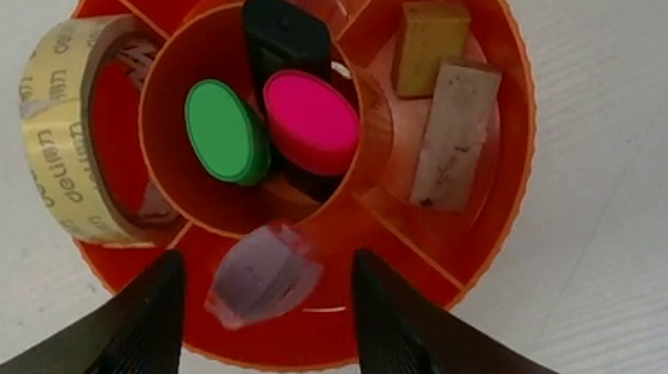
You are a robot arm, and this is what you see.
- What gripper opening do I need for the highlighters in centimetres?
= 2.4
- how wide is the erasers, more than 1 cm?
= yes
- Is the tub nearer to the camera than the highlighters, or the other way round?
= highlighters
- Quick one: depth of the erasers in centimetres?
= 23.2
- From end to end, how long is the erasers in centimetres?
= 5.3
